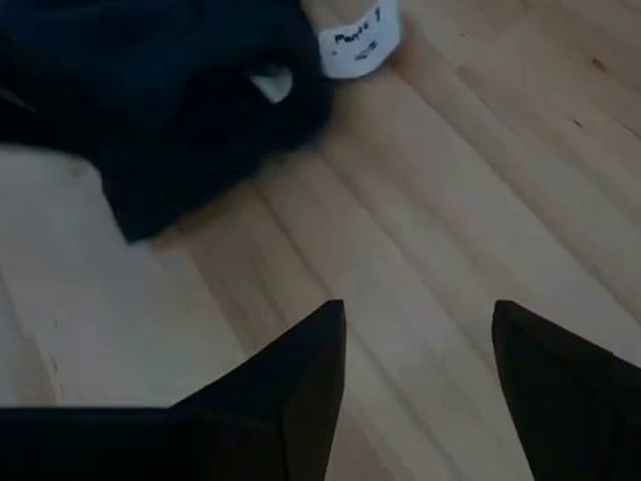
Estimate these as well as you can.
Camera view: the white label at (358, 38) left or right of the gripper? Left
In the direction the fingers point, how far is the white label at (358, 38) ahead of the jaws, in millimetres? Roughly 153 mm
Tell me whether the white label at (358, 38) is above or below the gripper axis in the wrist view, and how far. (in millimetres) Up 76 mm
